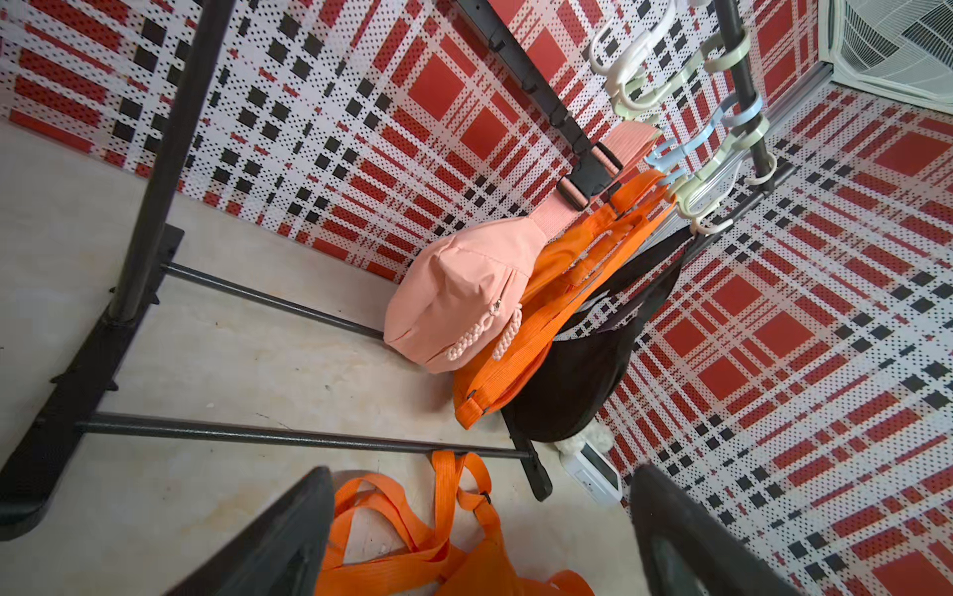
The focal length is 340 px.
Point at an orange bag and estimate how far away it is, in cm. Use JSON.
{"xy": [478, 574], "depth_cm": 36.6}
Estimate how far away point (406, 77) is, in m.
0.516
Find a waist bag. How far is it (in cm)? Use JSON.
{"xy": [488, 381], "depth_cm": 46.8}
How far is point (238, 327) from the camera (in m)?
0.406
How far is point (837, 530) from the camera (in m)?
0.567
